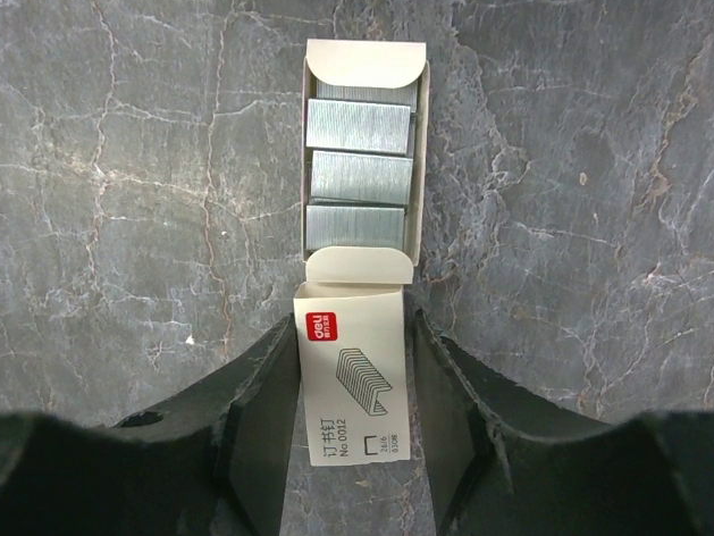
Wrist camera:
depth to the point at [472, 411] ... 0.076m
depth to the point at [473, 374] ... 0.096m
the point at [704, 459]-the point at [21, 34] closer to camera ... the point at [704, 459]
